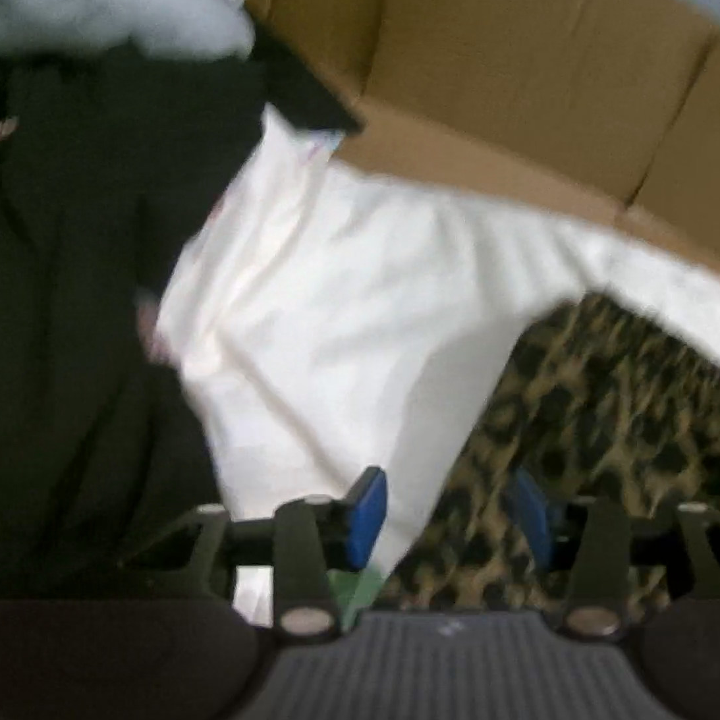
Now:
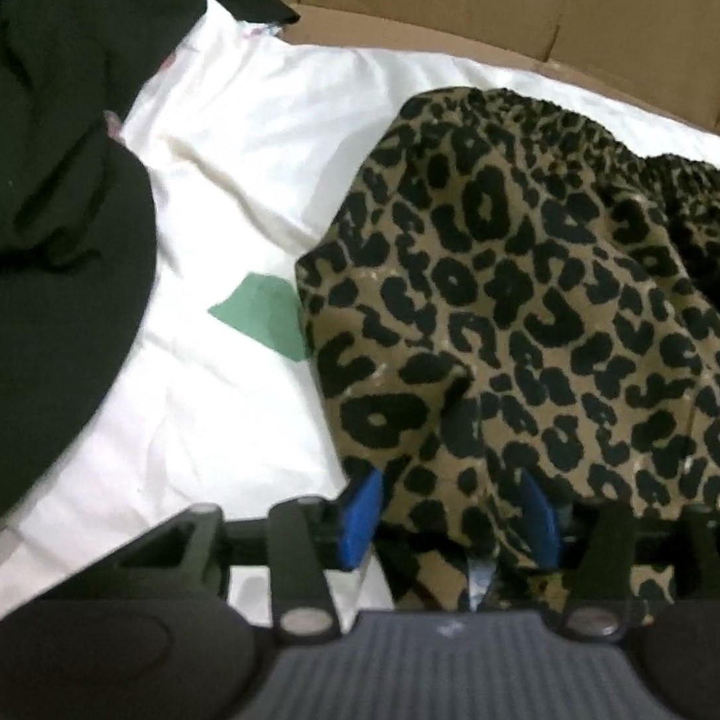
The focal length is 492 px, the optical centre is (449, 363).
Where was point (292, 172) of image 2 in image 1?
[372, 406]
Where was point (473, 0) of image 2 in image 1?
[560, 127]
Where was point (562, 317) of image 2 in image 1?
hidden
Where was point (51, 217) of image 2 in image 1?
[93, 496]
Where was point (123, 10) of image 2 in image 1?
[159, 141]
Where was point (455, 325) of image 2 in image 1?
hidden
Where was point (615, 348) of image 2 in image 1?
hidden
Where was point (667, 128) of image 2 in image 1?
out of view
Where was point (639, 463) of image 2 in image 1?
out of view
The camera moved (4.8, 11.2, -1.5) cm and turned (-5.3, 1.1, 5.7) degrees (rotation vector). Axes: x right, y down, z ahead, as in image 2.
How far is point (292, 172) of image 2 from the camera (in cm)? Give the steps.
In image 1: (372, 406)
Lens distortion: too large to triangulate
Estimated depth ≈ 25.5 cm
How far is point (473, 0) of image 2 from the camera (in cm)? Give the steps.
In image 1: (560, 127)
Lens distortion: too large to triangulate
Estimated depth ≈ 41.7 cm
